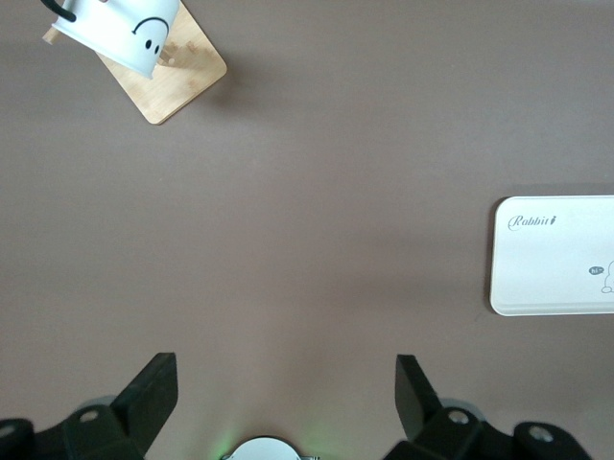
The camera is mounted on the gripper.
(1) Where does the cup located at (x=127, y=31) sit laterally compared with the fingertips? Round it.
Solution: 15 cm left, more or less.
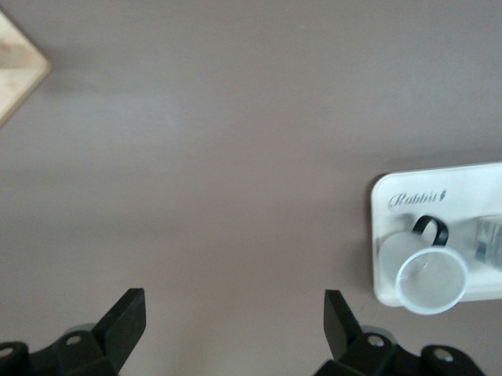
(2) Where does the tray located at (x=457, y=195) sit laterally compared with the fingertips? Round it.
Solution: 32 cm right, more or less.
